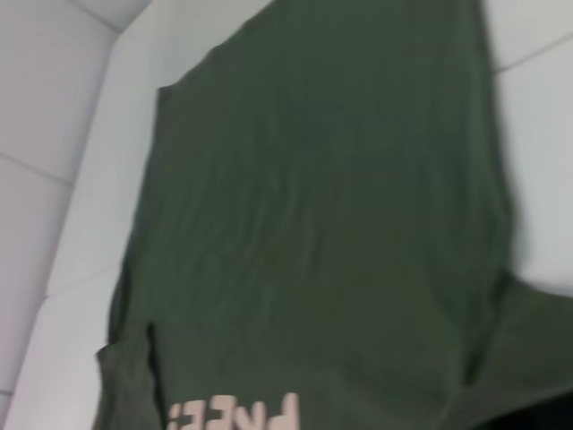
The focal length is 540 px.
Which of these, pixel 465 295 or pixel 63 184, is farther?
pixel 63 184

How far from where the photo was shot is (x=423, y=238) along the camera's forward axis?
0.36 meters

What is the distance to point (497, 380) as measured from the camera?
11.28 inches

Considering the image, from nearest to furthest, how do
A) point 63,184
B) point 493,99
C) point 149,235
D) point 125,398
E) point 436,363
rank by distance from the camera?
point 436,363, point 493,99, point 125,398, point 149,235, point 63,184

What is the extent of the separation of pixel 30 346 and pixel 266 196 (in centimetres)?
57.3

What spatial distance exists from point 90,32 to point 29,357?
675 mm

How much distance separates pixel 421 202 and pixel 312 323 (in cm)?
12.2

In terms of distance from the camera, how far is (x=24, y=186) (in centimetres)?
97.9

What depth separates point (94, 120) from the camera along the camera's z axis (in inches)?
42.96

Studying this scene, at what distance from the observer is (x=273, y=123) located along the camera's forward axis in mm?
567

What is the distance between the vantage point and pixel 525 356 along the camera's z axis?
28.1cm

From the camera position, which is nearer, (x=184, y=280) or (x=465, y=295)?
(x=465, y=295)

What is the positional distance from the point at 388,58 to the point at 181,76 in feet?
1.44

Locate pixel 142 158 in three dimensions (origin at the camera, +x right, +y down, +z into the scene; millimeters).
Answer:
(-224, -89, 818)

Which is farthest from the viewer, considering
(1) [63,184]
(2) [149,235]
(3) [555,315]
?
(1) [63,184]

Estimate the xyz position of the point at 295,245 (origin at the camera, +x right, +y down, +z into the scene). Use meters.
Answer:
(0.003, 0.024, 0.463)

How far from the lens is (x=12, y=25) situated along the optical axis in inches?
40.71

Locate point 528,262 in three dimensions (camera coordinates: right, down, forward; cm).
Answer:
(13.2, 2.5, 30.6)

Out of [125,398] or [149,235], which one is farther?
[149,235]

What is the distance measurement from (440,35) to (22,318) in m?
0.81

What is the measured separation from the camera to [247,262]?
50.7 centimetres

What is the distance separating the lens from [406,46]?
0.45 m

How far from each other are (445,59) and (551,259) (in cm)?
18.5
